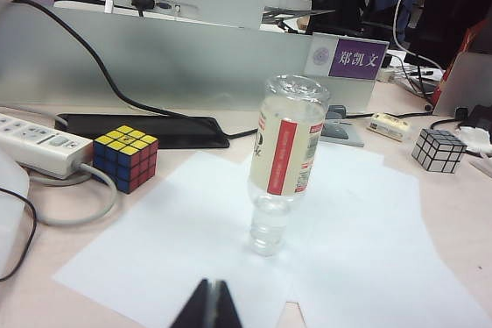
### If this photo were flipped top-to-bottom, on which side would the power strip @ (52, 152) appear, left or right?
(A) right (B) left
(B) left

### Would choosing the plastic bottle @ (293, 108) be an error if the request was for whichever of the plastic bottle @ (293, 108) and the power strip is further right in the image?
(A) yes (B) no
(B) no

